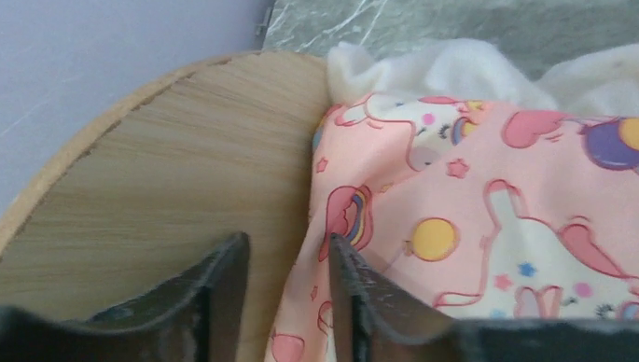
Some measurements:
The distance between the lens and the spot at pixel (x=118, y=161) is 10.3 centimetres.
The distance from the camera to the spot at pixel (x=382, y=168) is 14.3 centimetres.
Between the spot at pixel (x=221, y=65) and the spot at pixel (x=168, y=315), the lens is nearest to the spot at pixel (x=168, y=315).
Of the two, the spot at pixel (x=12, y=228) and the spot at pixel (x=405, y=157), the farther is the spot at pixel (x=405, y=157).
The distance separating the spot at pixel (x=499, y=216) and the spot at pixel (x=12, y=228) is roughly 12.9 centimetres.
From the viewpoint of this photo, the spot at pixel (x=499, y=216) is 12.3 centimetres away.
